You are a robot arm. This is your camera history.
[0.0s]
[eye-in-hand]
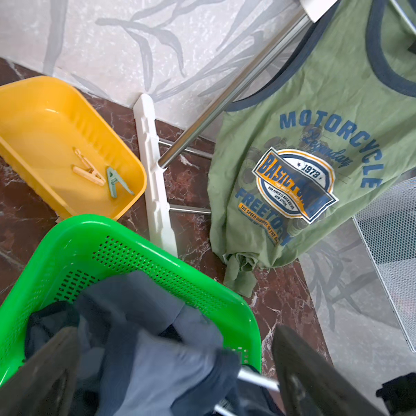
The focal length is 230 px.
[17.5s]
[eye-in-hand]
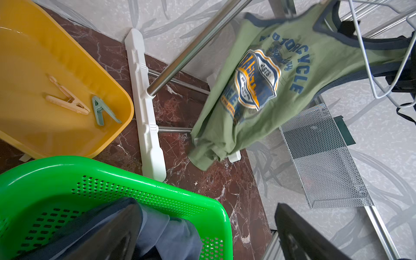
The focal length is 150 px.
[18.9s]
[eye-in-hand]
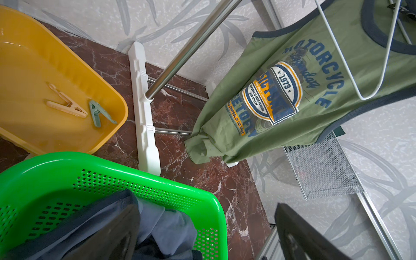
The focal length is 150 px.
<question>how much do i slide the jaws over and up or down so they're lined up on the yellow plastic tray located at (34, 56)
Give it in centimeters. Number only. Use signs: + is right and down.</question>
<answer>-33.1, -7.8</answer>
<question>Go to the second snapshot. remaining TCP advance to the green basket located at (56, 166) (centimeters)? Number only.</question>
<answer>6.6</answer>
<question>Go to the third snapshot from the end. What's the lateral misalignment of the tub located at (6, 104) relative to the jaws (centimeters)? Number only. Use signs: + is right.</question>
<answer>-25.9</answer>
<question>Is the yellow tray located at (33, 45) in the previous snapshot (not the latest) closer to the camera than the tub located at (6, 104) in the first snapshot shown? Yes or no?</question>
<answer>yes</answer>
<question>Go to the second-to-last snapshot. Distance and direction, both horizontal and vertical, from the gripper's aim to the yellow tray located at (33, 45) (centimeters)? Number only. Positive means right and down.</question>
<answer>-30.1, -9.6</answer>
